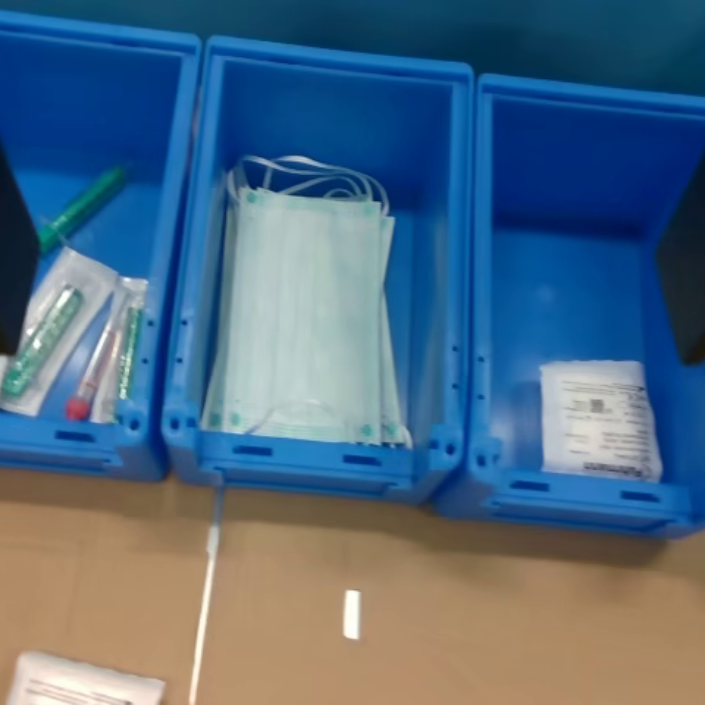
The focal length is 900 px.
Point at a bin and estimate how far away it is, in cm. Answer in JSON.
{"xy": [605, 206], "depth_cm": 60.4}
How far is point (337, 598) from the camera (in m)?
0.512
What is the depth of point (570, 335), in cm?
59.2
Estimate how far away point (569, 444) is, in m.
0.535
